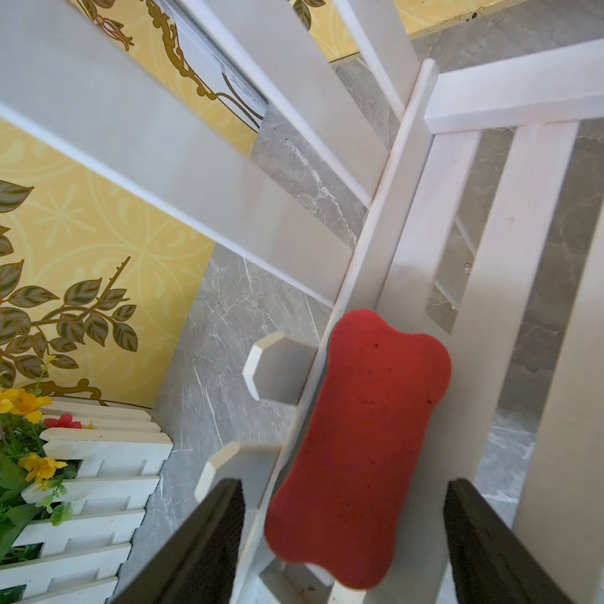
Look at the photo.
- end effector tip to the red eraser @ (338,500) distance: 0.4 centimetres
